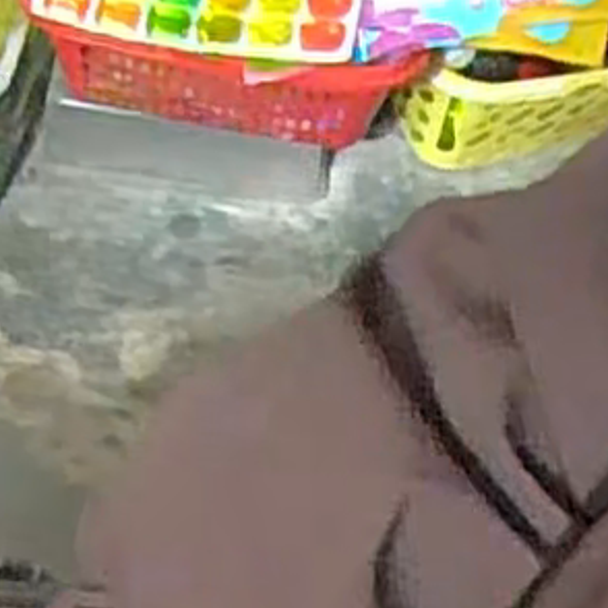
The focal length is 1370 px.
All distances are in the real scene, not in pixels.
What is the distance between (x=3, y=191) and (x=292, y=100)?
0.243 meters

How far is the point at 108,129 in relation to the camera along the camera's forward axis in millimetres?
994

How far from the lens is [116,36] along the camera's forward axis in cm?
86.1

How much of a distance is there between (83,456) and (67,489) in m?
0.029

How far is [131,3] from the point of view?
2.819 feet

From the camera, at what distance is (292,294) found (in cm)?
100.6

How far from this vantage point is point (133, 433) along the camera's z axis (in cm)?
93.6

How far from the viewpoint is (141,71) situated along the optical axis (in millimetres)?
895

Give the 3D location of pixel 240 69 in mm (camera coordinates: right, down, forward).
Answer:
(-40, -150, 867)

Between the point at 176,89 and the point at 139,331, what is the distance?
0.592 feet

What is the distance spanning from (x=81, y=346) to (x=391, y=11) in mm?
323

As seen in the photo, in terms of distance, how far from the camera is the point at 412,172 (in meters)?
1.064

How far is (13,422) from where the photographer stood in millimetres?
921

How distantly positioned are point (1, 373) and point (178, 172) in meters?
0.208

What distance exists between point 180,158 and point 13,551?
0.321 meters

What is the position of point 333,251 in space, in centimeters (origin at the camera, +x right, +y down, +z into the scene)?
(2.2, -4.0, 104.1)

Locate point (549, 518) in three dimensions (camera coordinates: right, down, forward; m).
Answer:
(0.056, 0.049, 0.318)

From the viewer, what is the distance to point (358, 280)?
35.9 cm
